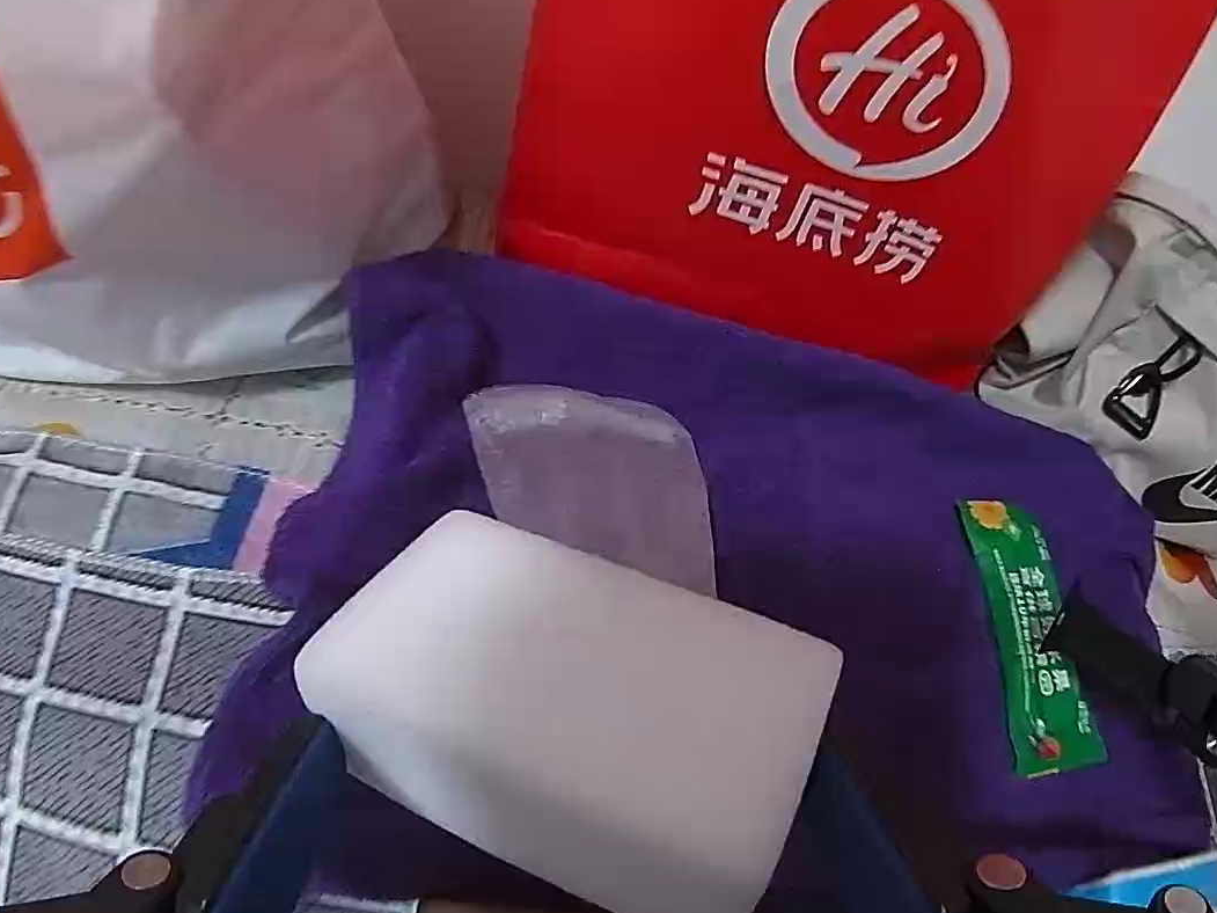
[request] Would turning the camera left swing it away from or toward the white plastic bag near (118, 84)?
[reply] Toward.
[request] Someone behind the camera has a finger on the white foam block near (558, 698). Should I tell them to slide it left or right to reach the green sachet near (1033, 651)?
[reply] Right.
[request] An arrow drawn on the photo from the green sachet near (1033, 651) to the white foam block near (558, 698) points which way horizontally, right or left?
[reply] Left.
